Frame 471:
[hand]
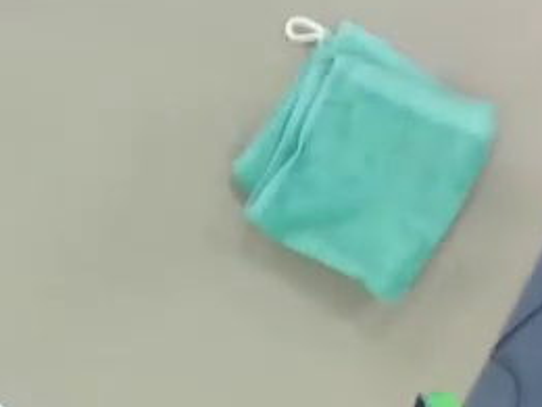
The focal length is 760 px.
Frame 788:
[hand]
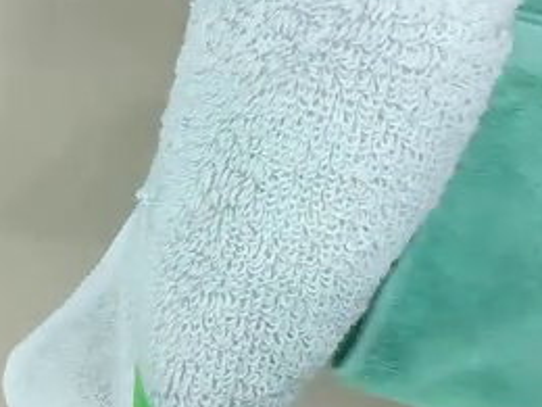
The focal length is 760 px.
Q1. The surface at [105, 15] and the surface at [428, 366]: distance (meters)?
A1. 0.206 meters

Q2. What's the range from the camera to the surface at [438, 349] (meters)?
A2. 0.300 meters

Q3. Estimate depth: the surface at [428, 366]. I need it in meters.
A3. 0.299 meters

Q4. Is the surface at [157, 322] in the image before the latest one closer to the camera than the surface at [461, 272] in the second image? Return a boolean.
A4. False

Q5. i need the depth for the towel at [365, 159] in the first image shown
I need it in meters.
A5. 0.616 meters

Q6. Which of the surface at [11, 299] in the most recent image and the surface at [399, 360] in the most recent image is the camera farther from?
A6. The surface at [11, 299] in the most recent image

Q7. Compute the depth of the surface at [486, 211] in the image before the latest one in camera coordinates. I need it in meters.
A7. 0.644 meters

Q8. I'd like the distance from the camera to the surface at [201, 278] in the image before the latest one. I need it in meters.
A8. 0.623 meters

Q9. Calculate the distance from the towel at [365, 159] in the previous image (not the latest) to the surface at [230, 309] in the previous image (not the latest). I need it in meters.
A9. 0.167 meters

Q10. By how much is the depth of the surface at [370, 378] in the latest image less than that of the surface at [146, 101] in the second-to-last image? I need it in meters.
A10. 0.336 meters

